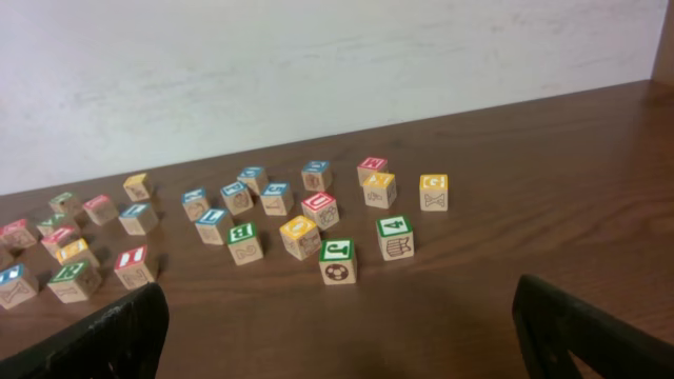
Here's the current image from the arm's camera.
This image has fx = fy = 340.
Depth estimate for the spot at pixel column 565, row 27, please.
21.8in
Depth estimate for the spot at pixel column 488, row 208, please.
14.7in
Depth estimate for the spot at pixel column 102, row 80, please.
22.0in
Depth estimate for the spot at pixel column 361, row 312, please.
11.5in
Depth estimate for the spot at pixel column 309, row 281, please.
13.1in
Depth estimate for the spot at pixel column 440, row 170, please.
18.1in
